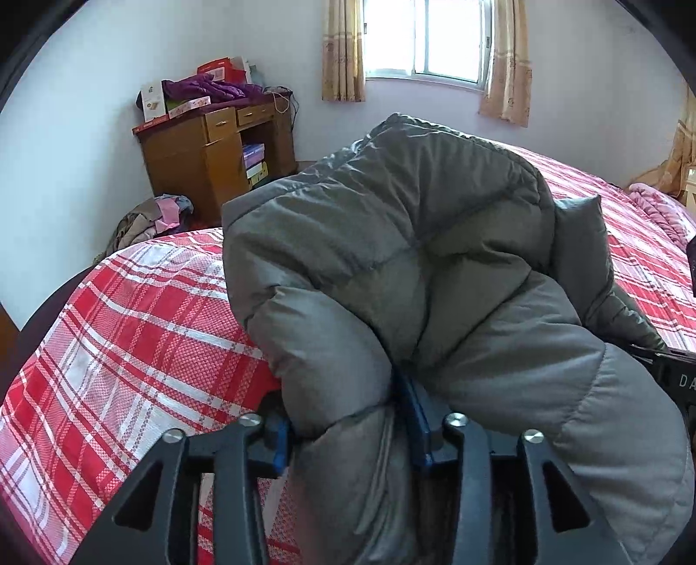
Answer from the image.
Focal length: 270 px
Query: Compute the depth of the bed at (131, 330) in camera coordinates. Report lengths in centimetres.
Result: Roughly 16.9 centimetres from the viewpoint.
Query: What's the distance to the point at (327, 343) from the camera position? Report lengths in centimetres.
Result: Depth: 9.5 centimetres.
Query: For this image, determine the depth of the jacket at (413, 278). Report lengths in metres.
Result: It's 0.117 metres away.
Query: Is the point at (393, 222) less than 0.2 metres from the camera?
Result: Yes.
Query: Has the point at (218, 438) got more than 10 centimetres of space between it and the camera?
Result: No.
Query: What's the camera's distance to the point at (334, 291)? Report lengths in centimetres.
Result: About 11.3 centimetres from the camera.
